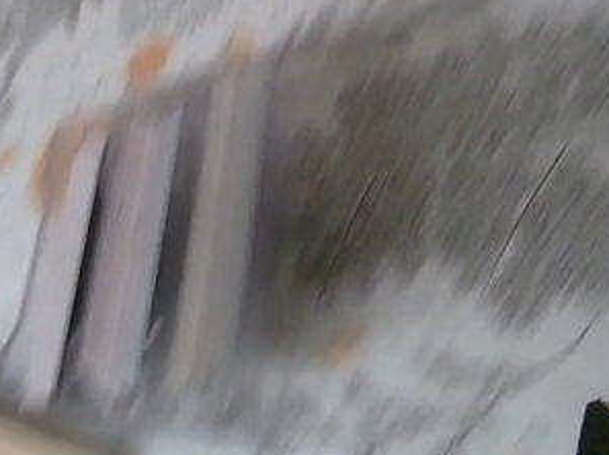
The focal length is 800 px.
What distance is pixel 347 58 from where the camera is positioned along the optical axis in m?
0.300

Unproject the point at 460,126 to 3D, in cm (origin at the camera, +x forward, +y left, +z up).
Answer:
(27.3, -5.2, 3.5)

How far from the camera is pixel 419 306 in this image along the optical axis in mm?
259

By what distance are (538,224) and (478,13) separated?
0.267ft

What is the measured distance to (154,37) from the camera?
0.345 m

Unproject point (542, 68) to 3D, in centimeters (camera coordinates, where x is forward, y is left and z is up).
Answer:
(26.8, -7.8, 5.3)

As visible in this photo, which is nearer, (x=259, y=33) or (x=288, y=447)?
(x=288, y=447)

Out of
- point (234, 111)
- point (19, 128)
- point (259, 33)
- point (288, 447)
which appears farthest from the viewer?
point (19, 128)

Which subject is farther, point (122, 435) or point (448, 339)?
point (122, 435)

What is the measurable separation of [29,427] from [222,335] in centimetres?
14.3

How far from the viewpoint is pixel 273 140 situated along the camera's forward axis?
30.2cm

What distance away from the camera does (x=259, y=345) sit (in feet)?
0.908

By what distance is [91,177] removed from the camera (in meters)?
0.249

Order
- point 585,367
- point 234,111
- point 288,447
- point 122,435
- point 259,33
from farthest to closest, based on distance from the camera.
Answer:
point 259,33, point 122,435, point 288,447, point 585,367, point 234,111

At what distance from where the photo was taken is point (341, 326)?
26.8 cm

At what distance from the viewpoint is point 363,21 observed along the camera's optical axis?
11.90 inches

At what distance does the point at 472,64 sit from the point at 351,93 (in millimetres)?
44

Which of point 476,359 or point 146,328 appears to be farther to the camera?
point 476,359

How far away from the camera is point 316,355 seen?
0.879ft

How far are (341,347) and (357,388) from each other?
0.046ft

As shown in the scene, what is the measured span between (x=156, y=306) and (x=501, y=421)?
10.3cm

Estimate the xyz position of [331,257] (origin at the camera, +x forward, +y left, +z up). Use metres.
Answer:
(0.277, -0.009, -0.010)

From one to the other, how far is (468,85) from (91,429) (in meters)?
0.181
